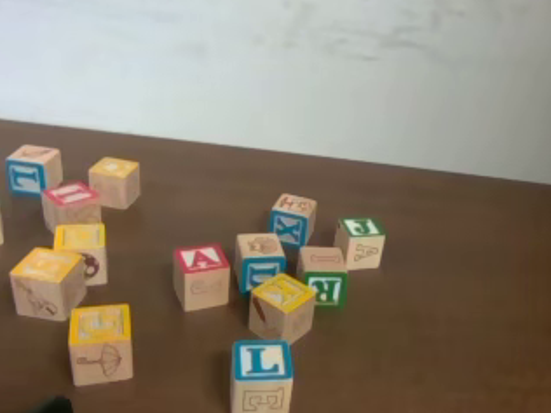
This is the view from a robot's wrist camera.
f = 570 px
Tell me how far into the scene the spot at pixel [372, 131] sits, measured from the camera. Measure in millimeters.
=> roughly 629 mm
distance from camera to the spot at pixel [136, 218]? Measure in millimeters.
=> roughly 485 mm
What's the distance from my viewpoint to the spot at pixel [417, 25]? Measure in millimeters.
=> roughly 575 mm
Distance of the spot at pixel [114, 274] from the lens? Measure in millimeters.
=> roughly 414 mm
How distant is the spot at pixel [194, 262] from the spot at pixel [417, 25]? Measure in millimeters.
=> roughly 358 mm
